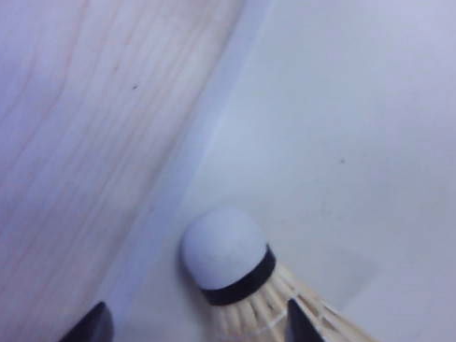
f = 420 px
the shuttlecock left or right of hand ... right
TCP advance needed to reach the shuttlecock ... 2.3 centimetres
